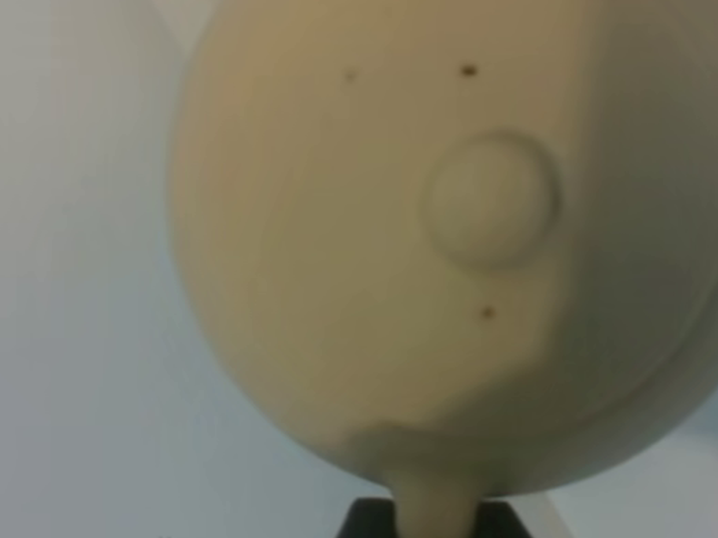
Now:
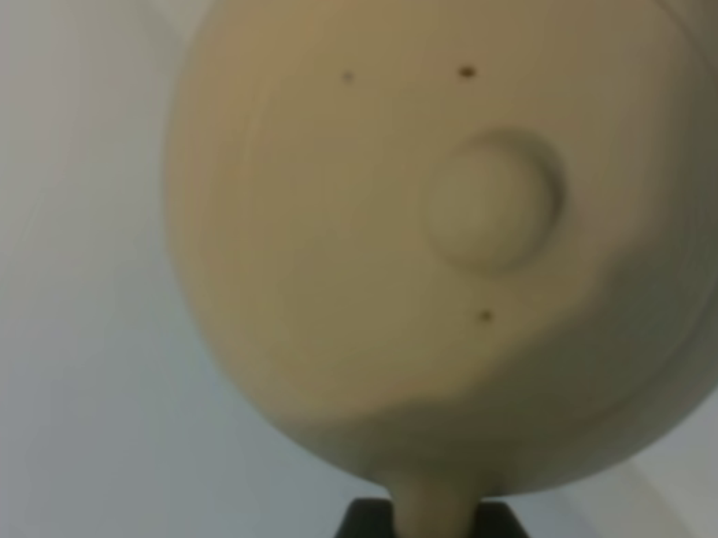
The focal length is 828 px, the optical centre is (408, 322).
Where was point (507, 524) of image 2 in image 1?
on the gripper
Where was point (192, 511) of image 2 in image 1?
[82, 450]
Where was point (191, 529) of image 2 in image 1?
[78, 468]
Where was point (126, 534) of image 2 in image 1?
[8, 467]
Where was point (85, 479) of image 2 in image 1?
out of view
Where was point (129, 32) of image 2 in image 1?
out of view
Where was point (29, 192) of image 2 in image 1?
out of view
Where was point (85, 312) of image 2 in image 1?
out of view
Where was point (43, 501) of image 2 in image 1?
out of view
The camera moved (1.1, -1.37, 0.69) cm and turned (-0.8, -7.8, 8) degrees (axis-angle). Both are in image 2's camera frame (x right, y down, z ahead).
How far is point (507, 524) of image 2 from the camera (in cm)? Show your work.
In image 1: it moves with the camera, so can't triangulate
Depth by eye: about 10.9 cm
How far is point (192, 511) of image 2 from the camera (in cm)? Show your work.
In image 1: (82, 450)
Lens distortion: small
Corrected for the turn = (82, 450) rotated by (0.8, 7.8, -8) degrees = (225, 468)
Parallax in y = 468 - 511 = -43 px
Pixels from centre = 468 - 322 = 146 px
Depth = (focal length * move down - pixels from centre * move ahead) / parallax = (828 * (-1.37) - 146 * 0.69) / (-43) = (-1134.36 - 100.74) / (-43) = -1235.1 / (-43) = 28.7 cm
